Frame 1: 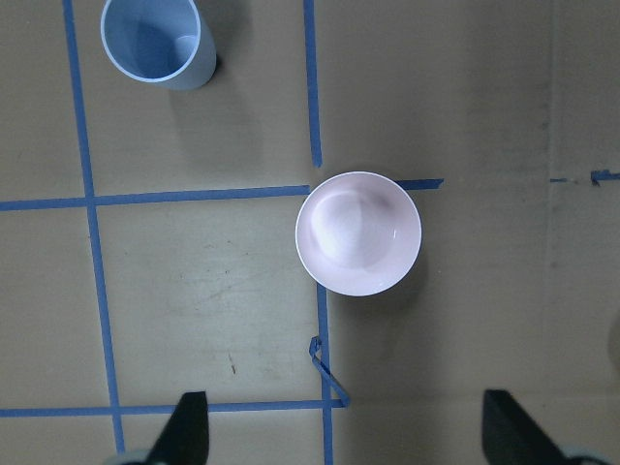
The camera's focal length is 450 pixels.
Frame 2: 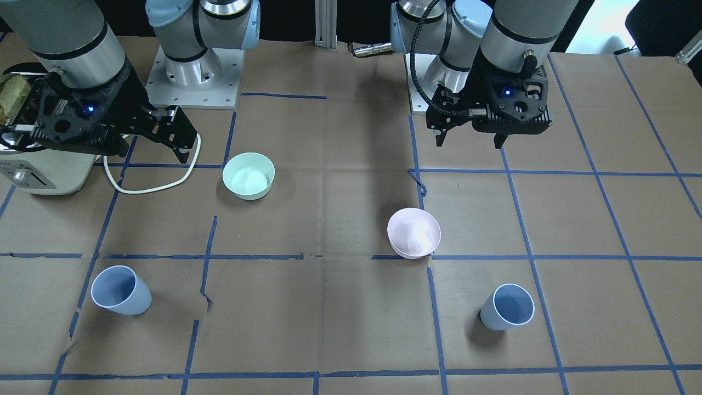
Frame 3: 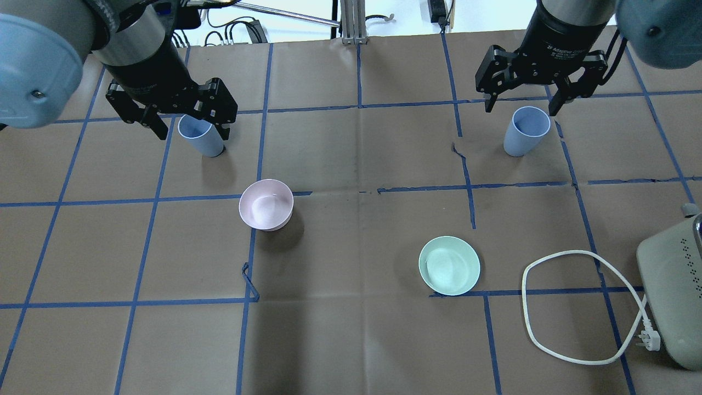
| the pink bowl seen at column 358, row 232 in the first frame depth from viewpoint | 46.8 cm |
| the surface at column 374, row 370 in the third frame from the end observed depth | 49.5 cm |
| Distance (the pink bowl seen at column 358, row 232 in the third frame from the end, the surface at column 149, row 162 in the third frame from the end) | 22.9 cm |
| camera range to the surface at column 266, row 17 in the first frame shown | 44.0 cm |
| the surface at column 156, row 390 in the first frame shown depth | 50.5 cm |
